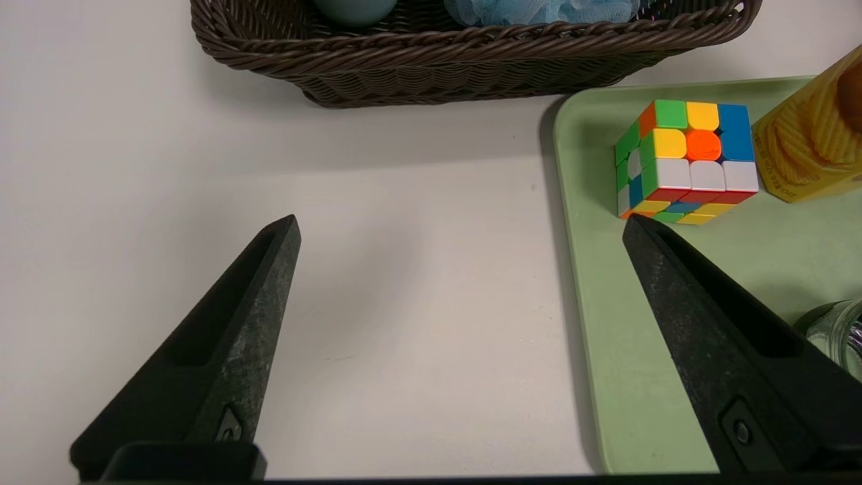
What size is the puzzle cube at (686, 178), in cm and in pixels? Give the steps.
Physical size ~ 7.7 cm
Endpoints: (686, 101), (686, 223)
Size in the image = 223 - 101 = 122 px
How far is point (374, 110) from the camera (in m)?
0.320
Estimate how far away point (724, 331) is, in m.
0.080
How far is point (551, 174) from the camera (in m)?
0.303
